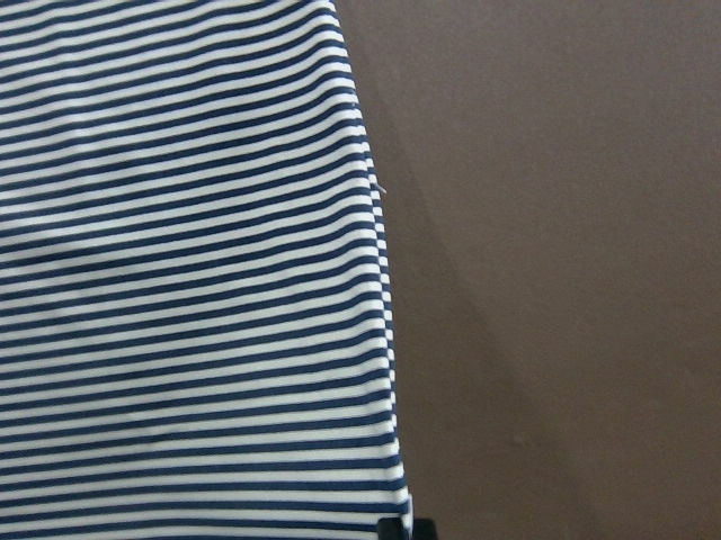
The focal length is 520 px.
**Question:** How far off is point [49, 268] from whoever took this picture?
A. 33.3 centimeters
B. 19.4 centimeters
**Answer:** B. 19.4 centimeters

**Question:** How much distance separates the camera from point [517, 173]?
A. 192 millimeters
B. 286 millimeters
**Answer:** A. 192 millimeters

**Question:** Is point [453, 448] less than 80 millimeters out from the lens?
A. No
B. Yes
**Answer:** A. No

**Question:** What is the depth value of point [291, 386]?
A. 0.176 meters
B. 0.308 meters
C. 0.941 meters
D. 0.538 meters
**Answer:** A. 0.176 meters

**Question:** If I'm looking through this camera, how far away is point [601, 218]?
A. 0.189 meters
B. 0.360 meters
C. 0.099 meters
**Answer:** A. 0.189 meters

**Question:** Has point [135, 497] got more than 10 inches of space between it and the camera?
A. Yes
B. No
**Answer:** B. No

